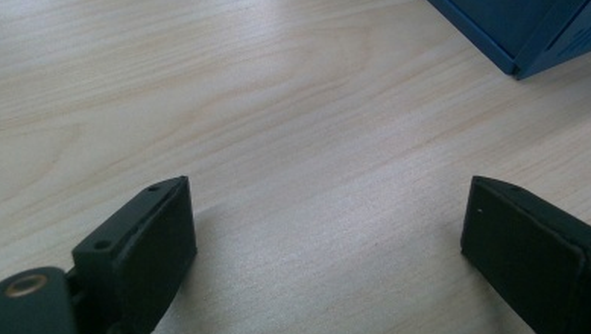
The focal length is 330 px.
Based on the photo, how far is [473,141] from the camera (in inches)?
4.96

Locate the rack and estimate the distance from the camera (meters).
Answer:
[534,20], 0.125 meters

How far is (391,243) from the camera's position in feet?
0.35

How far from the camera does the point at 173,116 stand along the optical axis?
132 millimetres

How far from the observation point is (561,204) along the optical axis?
4.45 inches

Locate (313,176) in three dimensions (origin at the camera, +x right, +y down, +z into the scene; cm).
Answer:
(0.7, 0.4, 11.9)

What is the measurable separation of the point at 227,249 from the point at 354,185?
1.91 inches

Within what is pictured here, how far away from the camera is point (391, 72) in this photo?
0.14 metres

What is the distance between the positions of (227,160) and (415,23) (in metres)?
0.11

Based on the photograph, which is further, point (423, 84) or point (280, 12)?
point (280, 12)

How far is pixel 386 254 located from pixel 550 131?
0.09 metres

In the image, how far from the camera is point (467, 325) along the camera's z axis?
0.09 m

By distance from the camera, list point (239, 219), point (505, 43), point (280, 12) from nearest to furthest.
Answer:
point (239, 219)
point (505, 43)
point (280, 12)

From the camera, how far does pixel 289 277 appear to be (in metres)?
0.10

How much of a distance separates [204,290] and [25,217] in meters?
0.07

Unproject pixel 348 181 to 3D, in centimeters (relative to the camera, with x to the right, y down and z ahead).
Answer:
(1.9, 0.5, 11.8)

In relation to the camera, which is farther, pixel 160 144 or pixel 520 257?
pixel 160 144

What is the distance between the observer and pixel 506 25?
0.446 ft
